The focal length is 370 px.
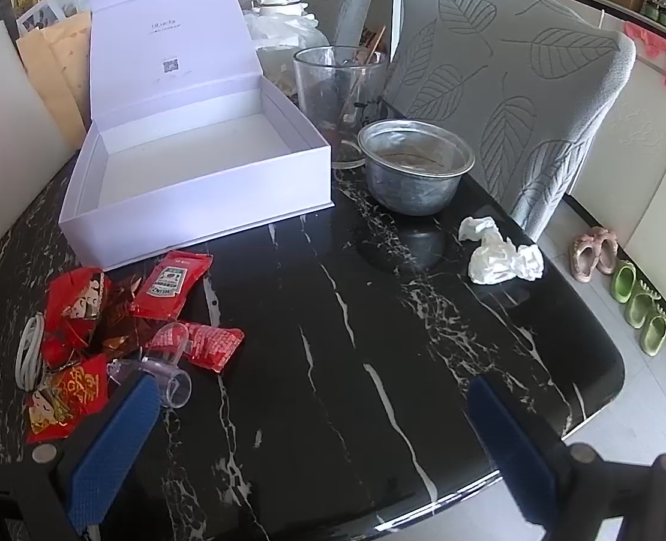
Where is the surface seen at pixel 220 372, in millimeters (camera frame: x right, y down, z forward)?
(-68, 62, 211)

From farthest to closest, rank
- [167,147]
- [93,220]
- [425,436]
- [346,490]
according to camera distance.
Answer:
[167,147] > [93,220] > [425,436] > [346,490]

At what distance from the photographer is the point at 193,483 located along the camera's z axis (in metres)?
0.16

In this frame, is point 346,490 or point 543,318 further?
point 543,318

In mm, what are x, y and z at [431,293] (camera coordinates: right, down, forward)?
(69, 16, 254)

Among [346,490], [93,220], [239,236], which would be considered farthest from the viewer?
[239,236]

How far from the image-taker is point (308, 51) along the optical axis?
1.026ft

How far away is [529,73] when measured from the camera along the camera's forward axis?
393mm

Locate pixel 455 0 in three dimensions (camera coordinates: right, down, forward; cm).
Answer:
(21.5, -45.1, 47.4)

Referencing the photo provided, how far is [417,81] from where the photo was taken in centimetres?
56.1

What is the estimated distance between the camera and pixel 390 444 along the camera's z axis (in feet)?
0.60

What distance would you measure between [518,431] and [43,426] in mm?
231

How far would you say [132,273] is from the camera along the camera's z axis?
263mm

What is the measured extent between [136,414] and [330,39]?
0.79 m

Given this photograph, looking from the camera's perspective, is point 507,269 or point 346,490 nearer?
point 346,490

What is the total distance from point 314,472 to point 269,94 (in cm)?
39.4

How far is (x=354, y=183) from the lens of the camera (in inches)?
13.51

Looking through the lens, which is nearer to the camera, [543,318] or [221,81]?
[543,318]

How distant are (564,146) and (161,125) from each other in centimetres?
49.9

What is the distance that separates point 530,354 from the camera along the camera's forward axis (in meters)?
0.22

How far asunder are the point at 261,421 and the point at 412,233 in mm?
186

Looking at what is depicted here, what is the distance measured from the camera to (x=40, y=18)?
1.474ft

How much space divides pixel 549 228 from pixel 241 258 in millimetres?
1573
